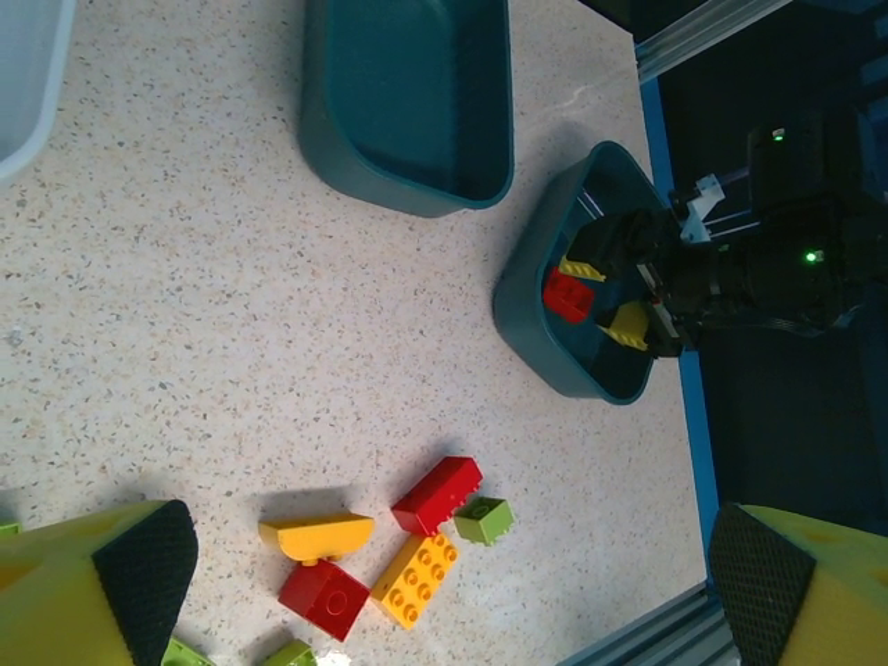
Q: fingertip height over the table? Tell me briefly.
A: To bring its tips level with the table, the hand must descend 26.4 centimeters.
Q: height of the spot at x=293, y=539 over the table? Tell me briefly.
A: Relative to the table, the height of the spot at x=293, y=539 is 3.1 centimeters.
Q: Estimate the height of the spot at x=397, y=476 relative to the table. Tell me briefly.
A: The spot at x=397, y=476 is 0.0 centimeters above the table.
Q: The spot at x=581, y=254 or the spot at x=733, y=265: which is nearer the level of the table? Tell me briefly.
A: Of the spot at x=581, y=254 and the spot at x=733, y=265, the spot at x=581, y=254 is lower.
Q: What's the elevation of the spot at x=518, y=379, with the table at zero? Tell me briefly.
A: The spot at x=518, y=379 is 0.0 centimeters above the table.
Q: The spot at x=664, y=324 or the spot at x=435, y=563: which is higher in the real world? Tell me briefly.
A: The one that's higher is the spot at x=664, y=324.
